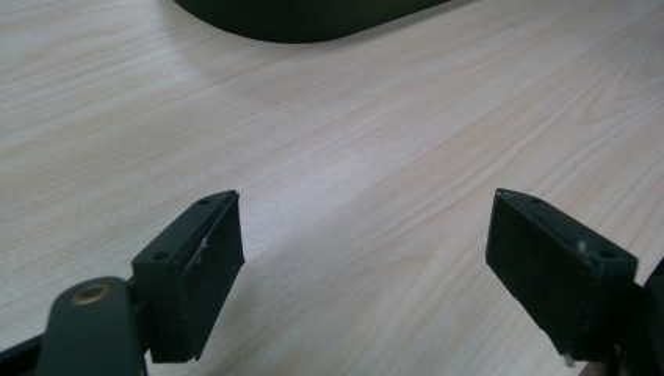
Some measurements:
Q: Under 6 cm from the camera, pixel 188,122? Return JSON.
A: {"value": false}
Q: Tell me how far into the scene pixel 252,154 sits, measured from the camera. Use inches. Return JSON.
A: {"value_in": 5.7}
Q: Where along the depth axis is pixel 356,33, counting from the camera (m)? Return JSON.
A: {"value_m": 0.193}
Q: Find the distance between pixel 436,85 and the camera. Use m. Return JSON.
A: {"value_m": 0.186}
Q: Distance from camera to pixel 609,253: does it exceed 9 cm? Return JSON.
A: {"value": false}
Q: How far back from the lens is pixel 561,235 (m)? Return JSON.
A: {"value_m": 0.072}
